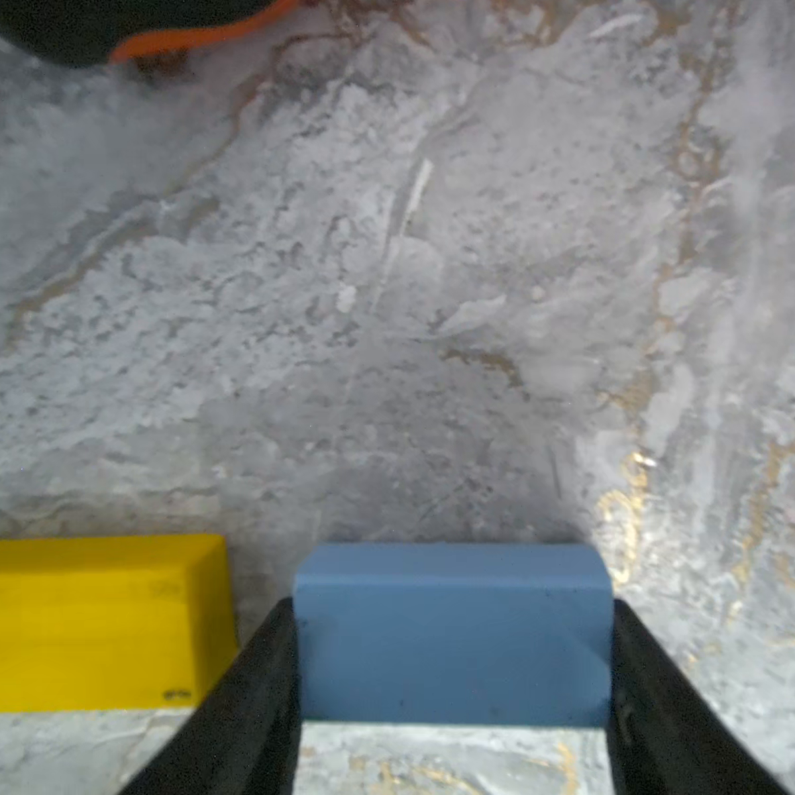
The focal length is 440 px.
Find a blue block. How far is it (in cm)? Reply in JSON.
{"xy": [442, 633], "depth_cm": 8.1}
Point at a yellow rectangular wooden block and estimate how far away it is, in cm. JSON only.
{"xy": [40, 625], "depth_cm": 8.7}
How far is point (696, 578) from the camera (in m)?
0.098
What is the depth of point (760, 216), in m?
0.087
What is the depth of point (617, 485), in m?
0.095
